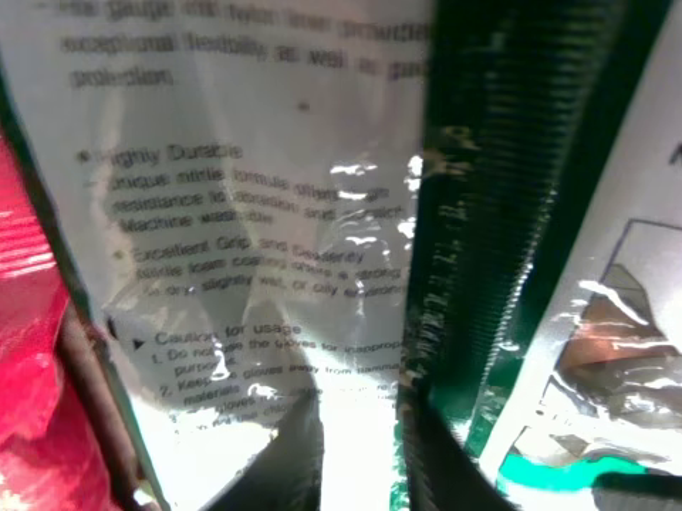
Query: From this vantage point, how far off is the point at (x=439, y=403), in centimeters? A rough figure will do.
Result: 9
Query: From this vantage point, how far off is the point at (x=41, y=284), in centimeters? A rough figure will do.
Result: 9
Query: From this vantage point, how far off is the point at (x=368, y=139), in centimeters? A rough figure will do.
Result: 7
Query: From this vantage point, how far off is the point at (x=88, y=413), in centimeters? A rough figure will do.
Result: 12
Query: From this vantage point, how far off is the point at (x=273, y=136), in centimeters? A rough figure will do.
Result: 7
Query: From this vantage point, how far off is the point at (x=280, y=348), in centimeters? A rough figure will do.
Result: 9
